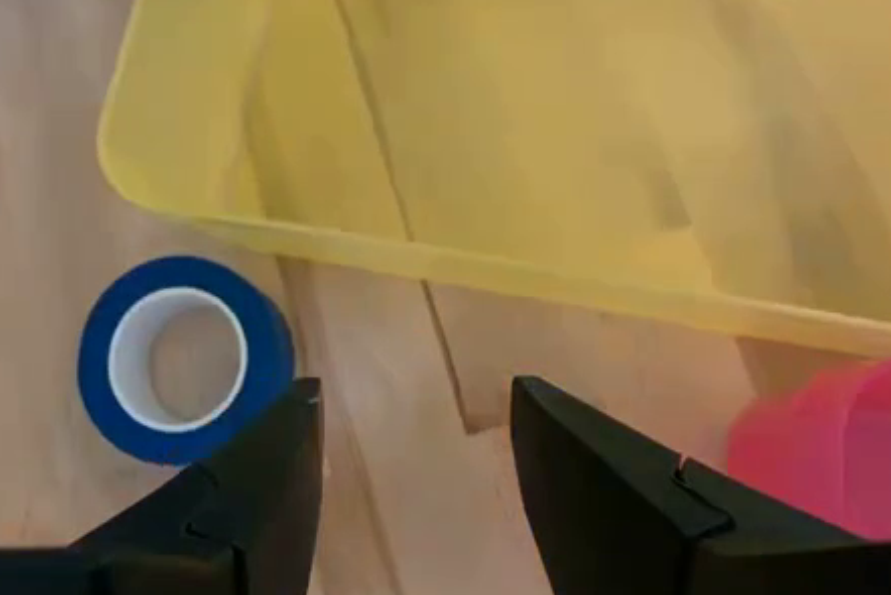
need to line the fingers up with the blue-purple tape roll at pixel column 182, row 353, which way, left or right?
left
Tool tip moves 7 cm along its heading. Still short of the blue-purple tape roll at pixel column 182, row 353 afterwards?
yes
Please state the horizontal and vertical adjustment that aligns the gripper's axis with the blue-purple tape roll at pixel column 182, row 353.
left: 7.3 cm, down: 3.7 cm
